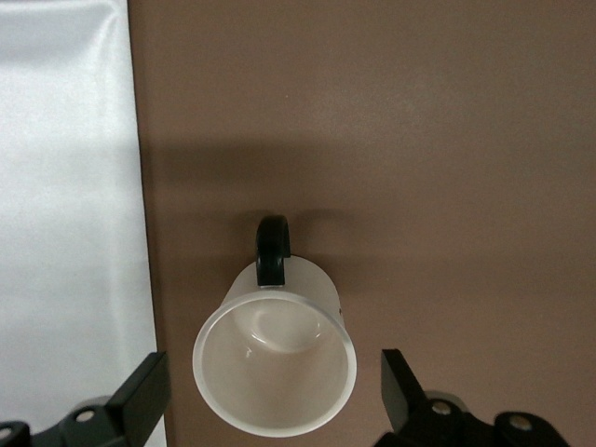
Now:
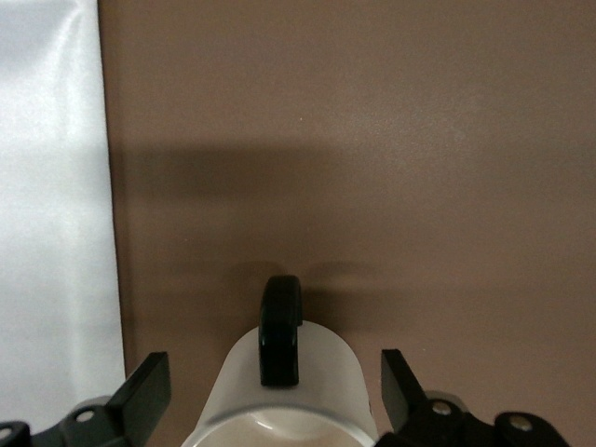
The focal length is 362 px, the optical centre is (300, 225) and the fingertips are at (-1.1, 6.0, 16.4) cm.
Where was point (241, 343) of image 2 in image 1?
[243, 274]
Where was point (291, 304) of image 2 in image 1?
[278, 232]
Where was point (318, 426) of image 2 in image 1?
[305, 340]
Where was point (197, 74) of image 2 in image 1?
[206, 66]
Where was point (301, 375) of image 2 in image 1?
[286, 282]
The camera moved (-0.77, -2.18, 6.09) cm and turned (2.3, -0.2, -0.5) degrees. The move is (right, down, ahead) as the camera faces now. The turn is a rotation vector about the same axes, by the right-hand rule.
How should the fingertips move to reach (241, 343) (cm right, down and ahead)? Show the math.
Match in image 1: (243, 274)
Lens distortion: small
Corrected for the turn = (243, 274) rotated by (-2.3, 0.2, 0.5) degrees = (243, 288)
Disparity in y = 288 − 343 = -55 px
Pixels from centre = 288 − 225 = 63 px
Depth = (focal length × move down − pixels from centre × move ahead) / disparity = (362 × (-2.18) − 63 × 6.09) / (-55) = (-789.16 − 383.67) / (-55) = -1172.83 / (-55) = 21.3 cm
Right of the camera = (x − centre x) × depth / focal length = (241 − 300) × 21.3 / 362 = -3.5 cm
Down from the camera = (y − centre y) × depth / focal length = (343 − 225) × 21.3 / 362 = 6.9 cm
Offset = (right, down, depth) − fingertips = (-3.5, 6.9, 21.3) − (-1.1, 6.0, 16.4) = (-2.4, 0.9, 4.9) cm
Between the fingers? no
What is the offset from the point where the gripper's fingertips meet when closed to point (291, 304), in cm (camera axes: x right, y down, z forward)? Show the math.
Match in image 1: (278, 232)
Lens distortion: small
Corrected for the turn = (278, 232) rotated by (-2.3, 0.2, 0.5) degrees = (279, 246)
Disparity in y = 246 − 304 = -58 px
Pixels from centre = 246 − 225 = 21 px
Depth = (focal length × move down − pixels from centre × move ahead) / disparity = (362 × (-2.18) − 21 × 6.09) / (-58) = (-789.16 − 127.89) / (-58) = -917.05 / (-58) = 15.8 cm
Right of the camera = (x − centre x) × depth / focal length = (291 − 300) × 15.8 / 362 = -0.4 cm
Down from the camera = (y − centre y) × depth / focal length = (304 − 225) × 15.8 / 362 = 3.4 cm
Offset = (right, down, depth) − fingertips = (-0.4, 3.4, 15.8) − (-1.1, 6.0, 16.4) = (0.7, -2.6, -0.6) cm
Between the fingers? no
